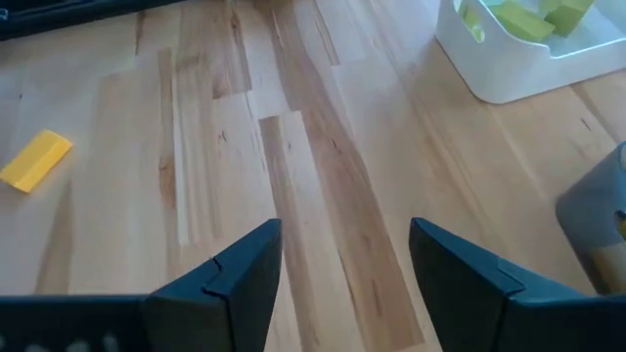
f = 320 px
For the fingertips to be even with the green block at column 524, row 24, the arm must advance 0.273 meters.
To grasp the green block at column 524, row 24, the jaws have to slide right.
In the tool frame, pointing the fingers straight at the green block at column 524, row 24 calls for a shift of 0.207 meters to the right and 0.090 meters up.
